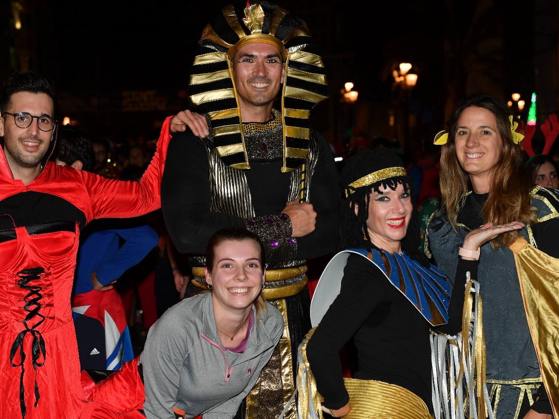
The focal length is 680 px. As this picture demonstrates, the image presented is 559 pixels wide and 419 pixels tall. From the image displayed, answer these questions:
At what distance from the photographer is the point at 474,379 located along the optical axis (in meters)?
2.96

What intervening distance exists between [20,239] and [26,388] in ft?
2.18

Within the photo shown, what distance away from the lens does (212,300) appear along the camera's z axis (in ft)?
10.2

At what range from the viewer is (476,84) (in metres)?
29.0

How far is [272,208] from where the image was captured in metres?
3.28

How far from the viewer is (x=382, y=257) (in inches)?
113

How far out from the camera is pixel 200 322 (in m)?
3.05

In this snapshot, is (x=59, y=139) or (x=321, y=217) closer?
(x=321, y=217)

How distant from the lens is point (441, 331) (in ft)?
9.54

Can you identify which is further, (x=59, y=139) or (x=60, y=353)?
(x=59, y=139)

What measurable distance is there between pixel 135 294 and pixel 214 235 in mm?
6283

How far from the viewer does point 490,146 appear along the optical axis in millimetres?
3281

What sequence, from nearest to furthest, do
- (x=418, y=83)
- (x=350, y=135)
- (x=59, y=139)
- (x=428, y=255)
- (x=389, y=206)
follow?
(x=389, y=206) → (x=428, y=255) → (x=59, y=139) → (x=350, y=135) → (x=418, y=83)

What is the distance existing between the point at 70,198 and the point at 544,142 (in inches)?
177

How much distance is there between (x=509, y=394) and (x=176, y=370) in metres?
1.52

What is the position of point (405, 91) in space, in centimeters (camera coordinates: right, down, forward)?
(378, -353, 2039)

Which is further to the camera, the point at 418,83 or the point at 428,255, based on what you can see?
the point at 418,83

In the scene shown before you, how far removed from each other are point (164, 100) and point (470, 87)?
14719mm

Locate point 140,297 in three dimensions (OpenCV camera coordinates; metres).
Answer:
(-1.59, 1.00, 7.82)

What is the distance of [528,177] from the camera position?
3290mm

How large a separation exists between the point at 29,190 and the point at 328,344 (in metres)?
1.56

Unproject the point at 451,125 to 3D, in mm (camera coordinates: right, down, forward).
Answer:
(886, -435, 3502)

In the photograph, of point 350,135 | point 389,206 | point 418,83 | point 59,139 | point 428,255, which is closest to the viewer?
point 389,206
